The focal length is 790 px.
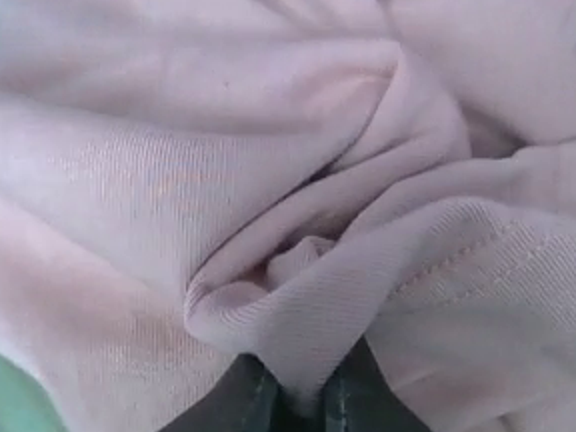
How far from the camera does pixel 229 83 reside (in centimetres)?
17.3

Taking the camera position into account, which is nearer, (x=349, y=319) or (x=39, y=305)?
(x=349, y=319)

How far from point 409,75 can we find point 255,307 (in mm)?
65

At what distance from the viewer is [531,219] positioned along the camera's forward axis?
14.6 cm

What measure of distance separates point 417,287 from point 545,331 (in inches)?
1.19

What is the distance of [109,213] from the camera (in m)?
0.155

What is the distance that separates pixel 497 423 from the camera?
17.1 cm

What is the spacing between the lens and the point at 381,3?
0.584ft

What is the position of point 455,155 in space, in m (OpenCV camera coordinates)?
(0.036, -0.013, 0.168)

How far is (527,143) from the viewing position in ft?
0.588

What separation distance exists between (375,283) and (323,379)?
0.026 m

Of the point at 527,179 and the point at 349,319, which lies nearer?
the point at 349,319

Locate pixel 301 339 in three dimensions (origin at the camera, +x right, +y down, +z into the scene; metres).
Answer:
(0.002, 0.019, 0.122)

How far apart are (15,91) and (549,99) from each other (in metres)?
0.122

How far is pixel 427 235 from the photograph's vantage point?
14.3 cm

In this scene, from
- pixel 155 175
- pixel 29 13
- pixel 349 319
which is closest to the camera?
pixel 349 319

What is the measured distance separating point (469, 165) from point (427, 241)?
0.095 feet

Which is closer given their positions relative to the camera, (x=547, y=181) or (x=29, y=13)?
(x=547, y=181)

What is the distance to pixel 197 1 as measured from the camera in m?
0.184

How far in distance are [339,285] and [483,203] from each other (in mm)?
36

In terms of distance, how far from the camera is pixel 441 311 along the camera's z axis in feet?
0.492

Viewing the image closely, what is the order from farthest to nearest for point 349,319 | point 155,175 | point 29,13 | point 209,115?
1. point 29,13
2. point 209,115
3. point 155,175
4. point 349,319

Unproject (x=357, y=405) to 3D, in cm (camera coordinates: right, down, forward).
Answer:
(0.9, 2.4, 9.8)
